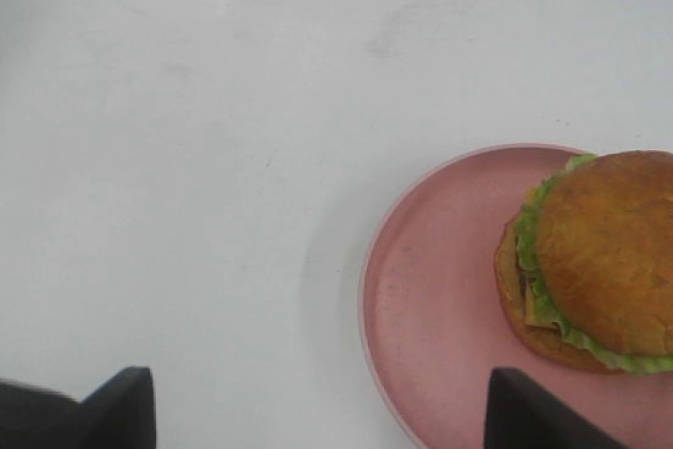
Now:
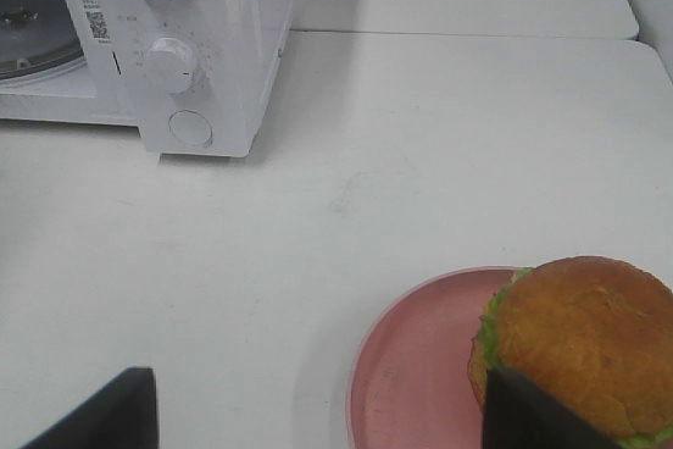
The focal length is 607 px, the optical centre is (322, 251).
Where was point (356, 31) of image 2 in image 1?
out of view
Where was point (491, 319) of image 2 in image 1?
[535, 210]
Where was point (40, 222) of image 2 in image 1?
[38, 21]
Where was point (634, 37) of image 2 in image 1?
out of view
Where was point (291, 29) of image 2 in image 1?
out of view
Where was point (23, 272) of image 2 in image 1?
[19, 80]
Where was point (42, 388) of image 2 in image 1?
[39, 215]
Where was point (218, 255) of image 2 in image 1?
[237, 89]
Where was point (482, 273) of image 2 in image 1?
[530, 151]
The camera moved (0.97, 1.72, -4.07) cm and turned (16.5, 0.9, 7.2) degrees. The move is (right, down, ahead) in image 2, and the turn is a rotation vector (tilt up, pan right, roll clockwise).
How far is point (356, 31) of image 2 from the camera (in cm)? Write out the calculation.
Match in image 1: out of view, so can't triangulate
Depth ≈ 70.6 cm
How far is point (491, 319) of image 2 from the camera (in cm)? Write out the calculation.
Match in image 1: (535, 210)
Lens distortion: small
With the camera's turn undone = (535, 210) rotated by (-16.5, -0.9, -7.2) degrees = (532, 360)
Shift in x = 532 - 491 = 41 px
Pixels from centre = 532 - 322 = 210 px
Depth = (focal length · move right - pixels from centre · move ahead) / shift = (607 · 0.97 - 210 · (-4.07)) / 41 = (588.79 - (-854.7)) / 41 = 1443.49 / 41 = 35.2 cm
